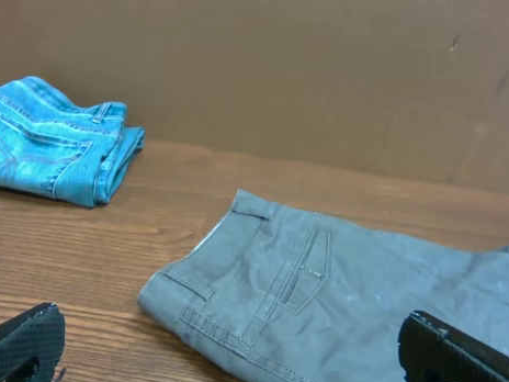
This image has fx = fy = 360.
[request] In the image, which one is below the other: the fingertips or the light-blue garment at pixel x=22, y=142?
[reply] The fingertips.
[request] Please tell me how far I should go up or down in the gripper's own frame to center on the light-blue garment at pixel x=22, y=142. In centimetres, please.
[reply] Down 5.9 cm.
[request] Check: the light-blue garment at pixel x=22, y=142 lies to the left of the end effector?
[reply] Yep.
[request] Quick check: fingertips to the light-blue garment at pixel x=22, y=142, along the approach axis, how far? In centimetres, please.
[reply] 35.6 cm.
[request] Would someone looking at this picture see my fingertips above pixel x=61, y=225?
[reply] Nope.
